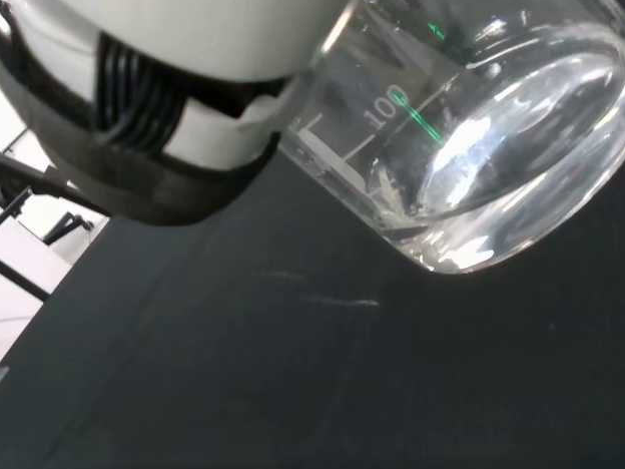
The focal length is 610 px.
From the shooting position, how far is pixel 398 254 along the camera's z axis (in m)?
0.359

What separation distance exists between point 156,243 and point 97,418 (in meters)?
0.224

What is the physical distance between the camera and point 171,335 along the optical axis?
1.513ft

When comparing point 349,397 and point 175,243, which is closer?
point 349,397

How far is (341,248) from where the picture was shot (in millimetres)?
402

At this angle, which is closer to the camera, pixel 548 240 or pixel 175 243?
pixel 548 240

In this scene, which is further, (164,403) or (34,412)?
(34,412)

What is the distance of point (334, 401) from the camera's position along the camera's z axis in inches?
11.96

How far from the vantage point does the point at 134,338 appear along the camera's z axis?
49.7 centimetres

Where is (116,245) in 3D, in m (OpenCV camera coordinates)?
(-0.222, 0.012, 0.701)

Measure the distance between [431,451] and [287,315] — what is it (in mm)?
154

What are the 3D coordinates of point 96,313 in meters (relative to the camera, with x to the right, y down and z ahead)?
(-0.205, 0.075, 0.587)

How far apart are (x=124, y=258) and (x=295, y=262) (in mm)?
295

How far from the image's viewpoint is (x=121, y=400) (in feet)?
1.432

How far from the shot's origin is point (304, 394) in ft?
1.052

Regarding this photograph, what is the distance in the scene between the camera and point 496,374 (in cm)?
25.6

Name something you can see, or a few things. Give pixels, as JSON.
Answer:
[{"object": "beaker", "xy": [476, 146]}]
